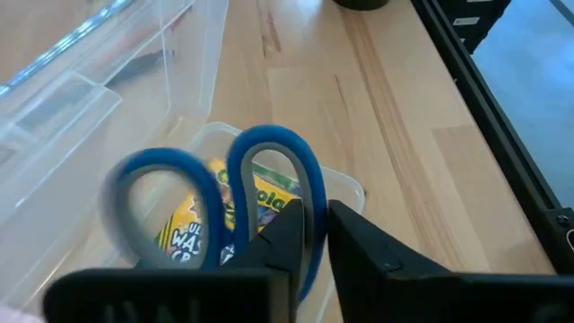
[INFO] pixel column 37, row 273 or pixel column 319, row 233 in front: pixel column 319, row 233
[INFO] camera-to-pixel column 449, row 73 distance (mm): 307
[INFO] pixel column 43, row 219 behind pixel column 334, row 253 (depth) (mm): 117
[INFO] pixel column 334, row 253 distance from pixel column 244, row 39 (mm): 285
